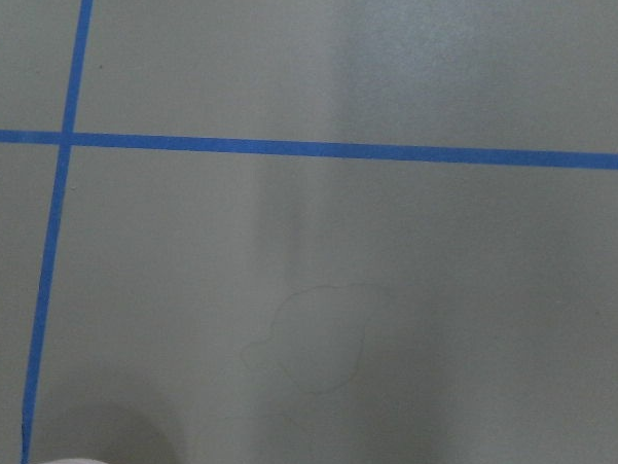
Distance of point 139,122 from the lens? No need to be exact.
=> 0.35m.
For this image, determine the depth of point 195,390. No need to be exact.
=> 0.32m.
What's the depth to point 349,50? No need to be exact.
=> 0.33m.
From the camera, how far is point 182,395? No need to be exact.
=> 0.32m.
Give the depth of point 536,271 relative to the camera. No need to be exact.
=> 0.29m.
